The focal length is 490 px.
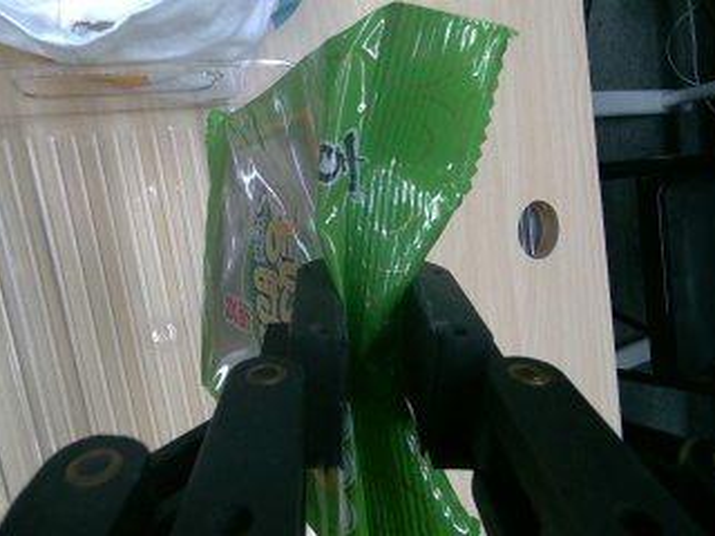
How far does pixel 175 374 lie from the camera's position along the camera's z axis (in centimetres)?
28.1

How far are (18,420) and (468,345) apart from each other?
267 mm

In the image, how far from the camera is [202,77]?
26.1cm

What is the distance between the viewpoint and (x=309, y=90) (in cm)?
9.0

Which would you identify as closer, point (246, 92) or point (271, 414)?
point (271, 414)

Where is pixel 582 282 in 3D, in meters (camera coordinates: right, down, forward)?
(0.202, 0.013, 0.450)

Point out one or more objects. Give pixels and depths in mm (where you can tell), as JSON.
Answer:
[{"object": "green snack packet", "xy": [358, 211], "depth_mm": 80}, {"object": "white cloth bag", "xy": [110, 25]}, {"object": "clear plastic tray", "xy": [68, 244]}]

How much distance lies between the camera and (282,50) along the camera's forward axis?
30.2cm

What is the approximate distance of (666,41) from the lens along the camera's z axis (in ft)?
4.828

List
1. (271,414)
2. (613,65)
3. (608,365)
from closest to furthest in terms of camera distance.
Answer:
(271,414), (608,365), (613,65)

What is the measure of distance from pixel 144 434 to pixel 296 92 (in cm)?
24.7

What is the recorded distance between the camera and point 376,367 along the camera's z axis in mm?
89

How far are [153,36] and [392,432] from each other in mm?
181

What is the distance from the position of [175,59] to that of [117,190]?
3.63 inches

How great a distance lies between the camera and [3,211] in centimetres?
23.5

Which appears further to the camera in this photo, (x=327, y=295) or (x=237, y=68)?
(x=237, y=68)

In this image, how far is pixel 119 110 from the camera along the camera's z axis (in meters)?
0.259

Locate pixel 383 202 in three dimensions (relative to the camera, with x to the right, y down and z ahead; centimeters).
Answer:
(0.4, -1.1, 7.9)
